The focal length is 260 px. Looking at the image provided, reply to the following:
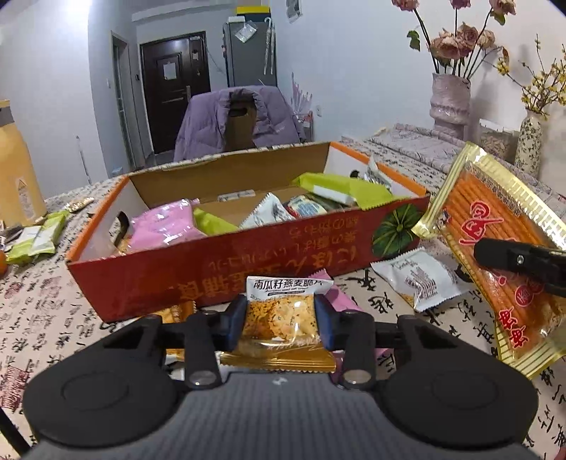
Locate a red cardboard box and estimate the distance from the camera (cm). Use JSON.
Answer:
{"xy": [212, 269], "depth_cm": 19.3}

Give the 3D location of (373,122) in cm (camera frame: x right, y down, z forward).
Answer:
(48.0, -58.5, 122.4)

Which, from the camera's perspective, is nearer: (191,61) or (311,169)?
(311,169)

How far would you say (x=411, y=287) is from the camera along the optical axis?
7.62 inches

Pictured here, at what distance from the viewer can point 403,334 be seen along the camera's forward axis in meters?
0.081

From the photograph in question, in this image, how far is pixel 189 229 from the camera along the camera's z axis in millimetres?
199

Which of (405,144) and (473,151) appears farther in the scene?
(405,144)

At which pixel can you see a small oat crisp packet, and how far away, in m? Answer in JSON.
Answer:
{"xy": [283, 318], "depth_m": 0.137}

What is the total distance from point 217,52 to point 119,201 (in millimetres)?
4656

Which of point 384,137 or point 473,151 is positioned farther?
point 384,137

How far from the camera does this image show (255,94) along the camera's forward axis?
1.065 m

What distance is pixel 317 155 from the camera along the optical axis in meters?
0.408

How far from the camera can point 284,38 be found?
2.103 meters

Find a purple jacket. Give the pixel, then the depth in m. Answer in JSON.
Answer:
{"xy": [203, 124], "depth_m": 1.089}

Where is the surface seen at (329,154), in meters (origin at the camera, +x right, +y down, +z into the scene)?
(0.078, -0.132, 0.409)

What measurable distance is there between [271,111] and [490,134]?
92.3cm

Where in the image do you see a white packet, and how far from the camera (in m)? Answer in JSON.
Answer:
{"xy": [421, 280], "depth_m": 0.189}

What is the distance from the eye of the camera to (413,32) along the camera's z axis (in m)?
0.486

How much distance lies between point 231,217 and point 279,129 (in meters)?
0.937

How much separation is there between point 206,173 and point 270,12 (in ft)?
10.280

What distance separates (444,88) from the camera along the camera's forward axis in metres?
0.563
